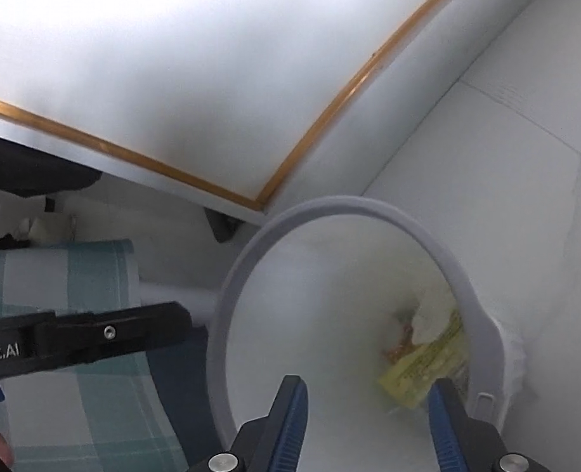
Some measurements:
Prompt: Find the distance between the surface at <212, 339> and the surface at <477, 405>. Answer in a sentence.
Response: I get 7.2 in.

Prompt: How far are the surface at <416, 69> and the surface at <255, 340> from each other? Answer in a sentence.
Response: It's about 12.8 in.

Prompt: Estimate the camera's range to the surface at <255, 340>. Answer in a sentence.
Response: The depth is 10.7 in.

Prompt: How far into the scene is the surface at <212, 339>, counting from the camera? Tell me briefly.
Response: 10.3 in, roughly.

Prompt: Camera distance of the surface at <274, 41>? Tell me briefly.
Response: Roughly 12.6 in.

